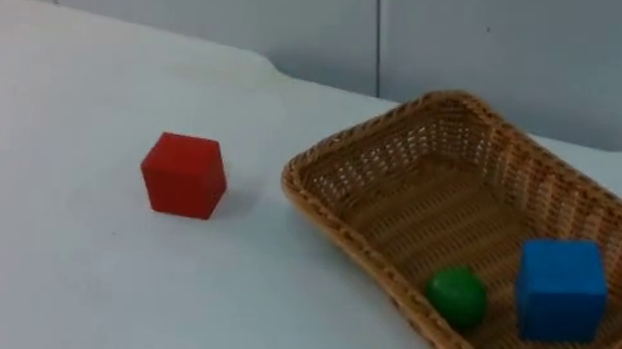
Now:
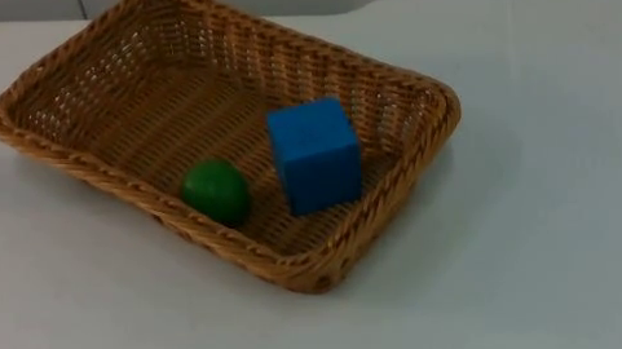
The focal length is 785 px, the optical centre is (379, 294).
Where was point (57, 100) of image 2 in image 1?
[340, 170]
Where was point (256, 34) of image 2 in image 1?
[533, 159]
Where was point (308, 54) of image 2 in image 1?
[578, 192]
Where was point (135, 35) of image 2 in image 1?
[422, 129]
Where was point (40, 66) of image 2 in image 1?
[337, 138]
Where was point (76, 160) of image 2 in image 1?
[346, 234]
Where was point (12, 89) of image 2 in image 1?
[308, 153]
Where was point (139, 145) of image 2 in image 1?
[396, 229]
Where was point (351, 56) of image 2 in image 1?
[620, 206]
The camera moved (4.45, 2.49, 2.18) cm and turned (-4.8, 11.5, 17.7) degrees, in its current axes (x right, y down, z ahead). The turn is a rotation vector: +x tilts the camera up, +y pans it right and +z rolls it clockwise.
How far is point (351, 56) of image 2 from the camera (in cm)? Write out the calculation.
Match in image 1: (620, 206)
Lens distortion: small
Without the rotation = (620, 206) rotated by (4.8, -11.5, -17.7) degrees = (413, 100)
Shift in x = 413 - 351 = 62 px
Pixels from centre = 413 - 379 = 34 px
Depth = (focal length × move right - pixels from centre × move ahead) / shift = (785 × 4.45 - 34 × 2.18) / 62 = (3493.25 - 74.12) / 62 = 3419.13 / 62 = 55.1 cm
